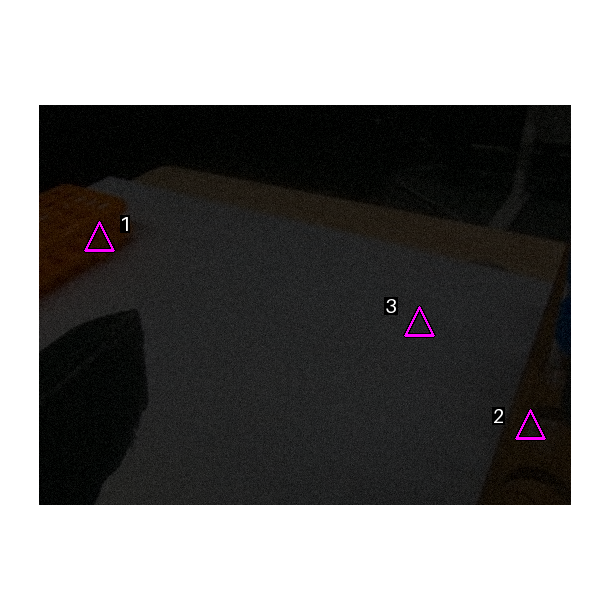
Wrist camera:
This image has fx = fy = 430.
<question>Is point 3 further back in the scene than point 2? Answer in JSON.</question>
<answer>{"value": true}</answer>
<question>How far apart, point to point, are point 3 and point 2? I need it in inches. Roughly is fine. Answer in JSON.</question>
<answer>{"value_in": 7}</answer>
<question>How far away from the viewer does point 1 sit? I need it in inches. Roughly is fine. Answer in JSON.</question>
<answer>{"value_in": 18}</answer>
